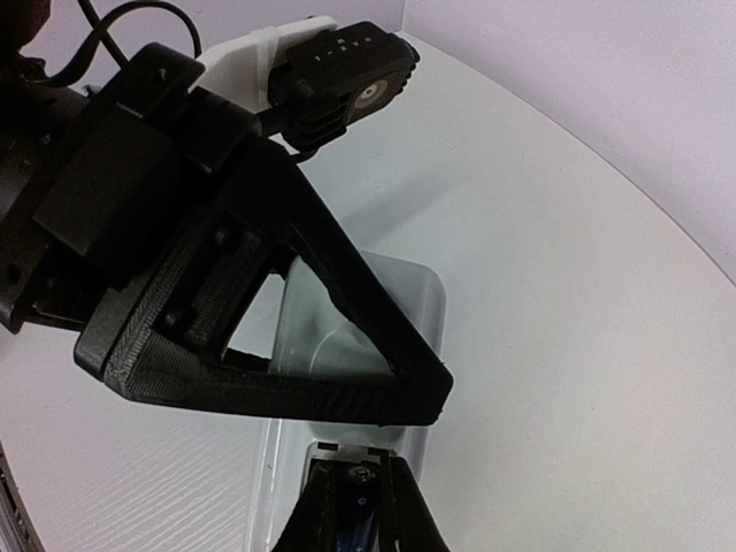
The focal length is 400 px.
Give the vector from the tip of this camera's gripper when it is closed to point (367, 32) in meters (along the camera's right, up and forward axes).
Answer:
(0.003, 0.132, 0.020)

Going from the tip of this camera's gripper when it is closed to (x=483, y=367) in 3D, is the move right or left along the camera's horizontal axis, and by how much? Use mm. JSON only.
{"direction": "right", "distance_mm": 91}

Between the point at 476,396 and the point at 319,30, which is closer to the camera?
the point at 319,30

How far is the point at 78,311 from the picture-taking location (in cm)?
6.7

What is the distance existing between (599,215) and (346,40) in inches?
14.16

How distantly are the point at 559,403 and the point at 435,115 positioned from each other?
32.7 centimetres

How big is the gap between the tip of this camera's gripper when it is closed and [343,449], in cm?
0.9

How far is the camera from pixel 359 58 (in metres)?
0.112

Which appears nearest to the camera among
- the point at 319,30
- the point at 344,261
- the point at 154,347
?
the point at 154,347

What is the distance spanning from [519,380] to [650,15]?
438 mm

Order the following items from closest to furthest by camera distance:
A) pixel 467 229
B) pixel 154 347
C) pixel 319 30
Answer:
pixel 154 347, pixel 319 30, pixel 467 229

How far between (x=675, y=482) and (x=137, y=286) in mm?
384

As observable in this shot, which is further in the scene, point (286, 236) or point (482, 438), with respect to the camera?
point (482, 438)

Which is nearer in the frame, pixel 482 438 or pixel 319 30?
pixel 319 30

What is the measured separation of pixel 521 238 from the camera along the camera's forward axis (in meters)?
0.338

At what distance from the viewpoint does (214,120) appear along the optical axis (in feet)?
0.241

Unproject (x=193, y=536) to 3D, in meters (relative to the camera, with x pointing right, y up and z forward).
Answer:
(-0.108, -0.169, 0.204)

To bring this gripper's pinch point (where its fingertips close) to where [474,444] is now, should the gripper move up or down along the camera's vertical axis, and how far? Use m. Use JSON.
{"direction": "down", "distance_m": 0.063}

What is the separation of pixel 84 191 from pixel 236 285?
0.121ft

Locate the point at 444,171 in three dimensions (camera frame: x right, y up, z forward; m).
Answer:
(0.083, 0.103, 0.373)

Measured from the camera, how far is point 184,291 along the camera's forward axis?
7.3cm

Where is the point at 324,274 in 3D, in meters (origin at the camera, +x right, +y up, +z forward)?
(-0.008, 0.001, 0.087)

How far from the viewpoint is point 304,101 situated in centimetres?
10.8

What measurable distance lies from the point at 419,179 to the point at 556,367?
20.9cm

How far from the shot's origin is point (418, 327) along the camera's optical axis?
102mm

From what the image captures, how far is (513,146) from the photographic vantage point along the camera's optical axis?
403 mm

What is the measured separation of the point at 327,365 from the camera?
0.093 metres
